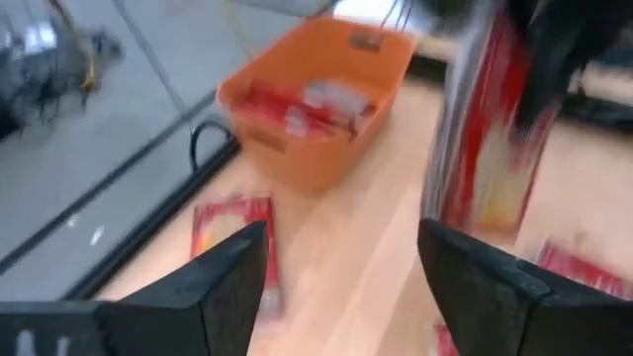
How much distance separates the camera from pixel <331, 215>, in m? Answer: around 0.420 m
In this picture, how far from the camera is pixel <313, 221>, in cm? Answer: around 41.5 cm
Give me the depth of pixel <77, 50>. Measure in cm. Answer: around 225.6 cm
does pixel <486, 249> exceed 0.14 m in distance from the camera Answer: no
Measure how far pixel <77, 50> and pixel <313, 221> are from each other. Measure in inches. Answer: around 106.2 in
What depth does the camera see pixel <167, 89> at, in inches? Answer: around 80.6 in
